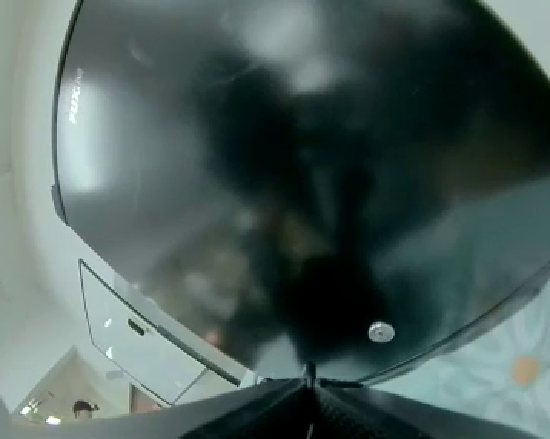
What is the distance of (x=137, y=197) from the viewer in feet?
0.638

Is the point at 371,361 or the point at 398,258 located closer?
the point at 398,258

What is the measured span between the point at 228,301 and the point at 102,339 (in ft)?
6.376

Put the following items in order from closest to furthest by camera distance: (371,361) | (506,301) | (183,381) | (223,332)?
1. (506,301)
2. (371,361)
3. (223,332)
4. (183,381)

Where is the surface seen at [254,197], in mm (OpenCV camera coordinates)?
(-14, -15, 153)

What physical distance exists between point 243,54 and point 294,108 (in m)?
0.043

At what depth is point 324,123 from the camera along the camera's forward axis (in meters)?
0.120

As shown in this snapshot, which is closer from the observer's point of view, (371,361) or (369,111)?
(369,111)

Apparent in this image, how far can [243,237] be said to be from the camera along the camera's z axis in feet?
0.556

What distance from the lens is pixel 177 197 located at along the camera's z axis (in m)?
0.177

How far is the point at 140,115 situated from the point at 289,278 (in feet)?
0.536

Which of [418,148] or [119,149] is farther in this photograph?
[119,149]

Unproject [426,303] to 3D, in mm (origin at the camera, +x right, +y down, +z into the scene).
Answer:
(107, 57, 135)

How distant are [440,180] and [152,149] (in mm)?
190

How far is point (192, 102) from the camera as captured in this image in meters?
0.141

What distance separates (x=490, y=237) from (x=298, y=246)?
125mm

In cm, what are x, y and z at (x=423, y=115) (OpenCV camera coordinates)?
(7.2, -5.5, 10.0)

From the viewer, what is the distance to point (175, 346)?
1.006 m

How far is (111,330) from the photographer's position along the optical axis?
4.122ft

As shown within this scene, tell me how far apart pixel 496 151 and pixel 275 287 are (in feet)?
0.569

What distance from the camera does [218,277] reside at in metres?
0.200

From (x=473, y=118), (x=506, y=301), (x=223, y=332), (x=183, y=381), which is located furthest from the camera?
(x=183, y=381)

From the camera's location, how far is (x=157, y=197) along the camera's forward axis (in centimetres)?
18.5
